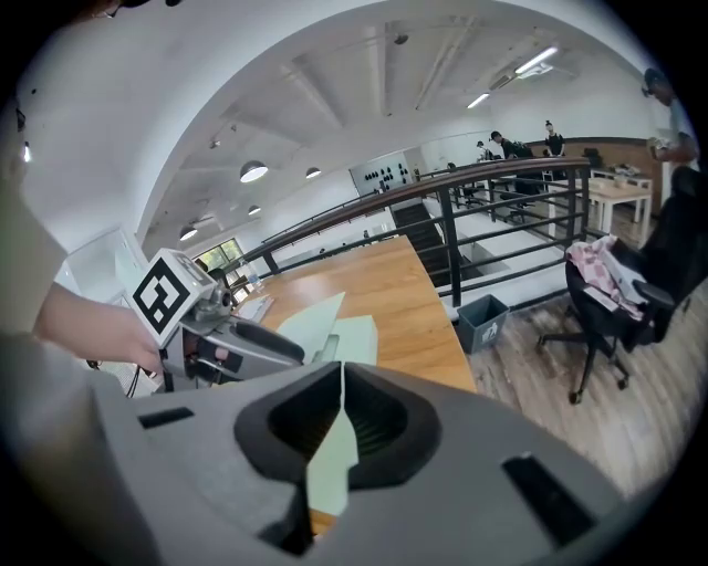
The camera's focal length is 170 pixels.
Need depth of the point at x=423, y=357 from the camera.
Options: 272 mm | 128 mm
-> 272 mm
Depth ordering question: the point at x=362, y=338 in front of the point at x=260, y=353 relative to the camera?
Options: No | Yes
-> No
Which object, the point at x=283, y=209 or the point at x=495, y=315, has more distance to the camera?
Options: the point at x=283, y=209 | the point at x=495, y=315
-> the point at x=283, y=209
